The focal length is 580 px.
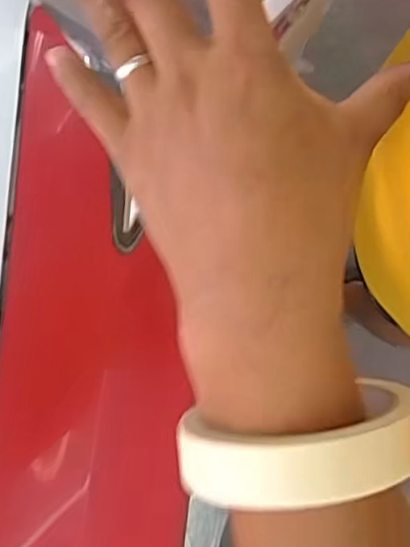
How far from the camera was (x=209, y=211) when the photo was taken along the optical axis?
0.722ft

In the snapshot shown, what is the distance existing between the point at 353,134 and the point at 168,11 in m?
0.093

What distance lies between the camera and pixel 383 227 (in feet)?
1.566

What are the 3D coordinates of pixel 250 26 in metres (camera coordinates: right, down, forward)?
(0.017, -0.094, 0.207)

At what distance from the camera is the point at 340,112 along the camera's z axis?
236 millimetres

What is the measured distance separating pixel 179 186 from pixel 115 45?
0.232 ft

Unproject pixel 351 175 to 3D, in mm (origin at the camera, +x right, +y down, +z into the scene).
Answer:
(61, -41, 235)

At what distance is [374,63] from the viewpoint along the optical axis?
1.276 metres

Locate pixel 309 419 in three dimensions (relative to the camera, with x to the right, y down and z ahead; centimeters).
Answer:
(3.8, 4.8, 22.4)

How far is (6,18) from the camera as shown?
0.660 metres

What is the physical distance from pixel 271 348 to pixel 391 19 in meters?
1.310

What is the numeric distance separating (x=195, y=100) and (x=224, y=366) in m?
0.097

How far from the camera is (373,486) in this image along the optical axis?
0.707 feet

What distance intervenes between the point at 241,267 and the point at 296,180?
0.126ft

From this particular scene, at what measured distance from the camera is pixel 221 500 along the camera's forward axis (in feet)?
0.747

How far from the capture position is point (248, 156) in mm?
212

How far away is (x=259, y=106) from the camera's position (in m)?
0.209
